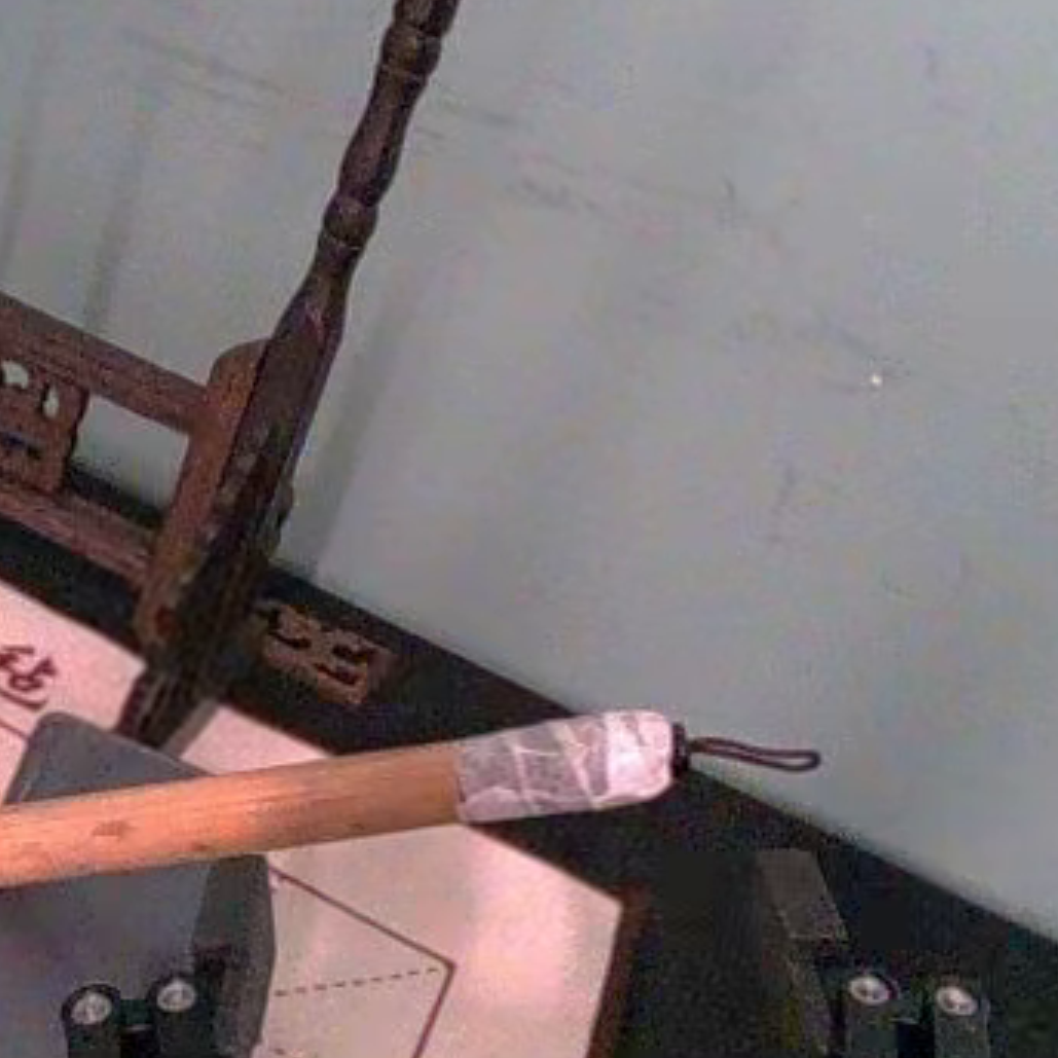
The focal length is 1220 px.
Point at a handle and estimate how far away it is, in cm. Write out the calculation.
Position in the image: (606, 760)
Endpoints: (320, 763), (330, 840)
Span in pixels = sqrt((330 - 320)^2 + (840 - 763)^2) = 78 px
Physical span ≈ 1.2 cm
Distance from the camera = focal length * physical span / span in pixels = 1220 * 1.2 / 78 = 18.8 cm
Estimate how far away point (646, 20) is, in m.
0.362
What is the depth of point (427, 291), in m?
0.411
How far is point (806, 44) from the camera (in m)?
0.353
